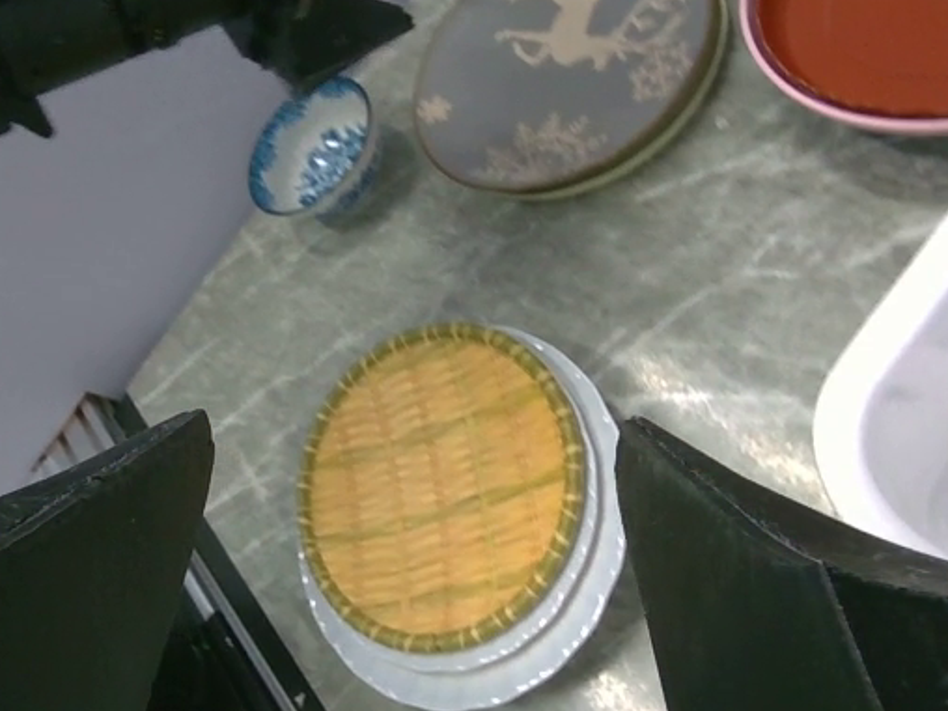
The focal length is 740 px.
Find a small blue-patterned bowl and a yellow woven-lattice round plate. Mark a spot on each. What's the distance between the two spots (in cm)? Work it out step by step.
Small blue-patterned bowl: at (314, 163), depth ≈ 59.5 cm
Yellow woven-lattice round plate: at (443, 480), depth ≈ 41.2 cm
Gap across the image ≈ 24.5 cm
Depth gap = 59.5 - 41.2 = 18.3 cm
Straight-line distance = √(gap across the image² + depth gap²) = √(24.5² + 18.3²) = 30.6 cm
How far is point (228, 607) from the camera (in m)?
0.517
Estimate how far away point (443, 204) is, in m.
0.537
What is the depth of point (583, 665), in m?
0.377
